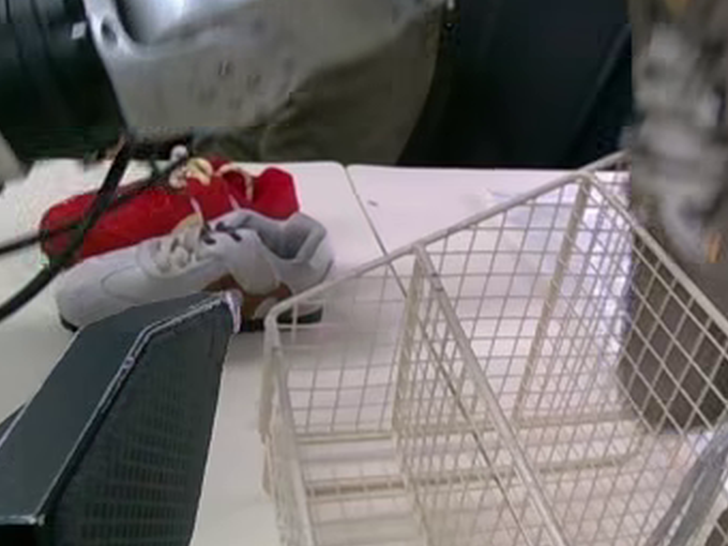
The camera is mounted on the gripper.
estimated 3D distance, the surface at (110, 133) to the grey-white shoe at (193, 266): 9 inches
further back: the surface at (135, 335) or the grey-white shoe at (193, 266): the grey-white shoe at (193, 266)
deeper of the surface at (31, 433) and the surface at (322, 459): the surface at (322, 459)
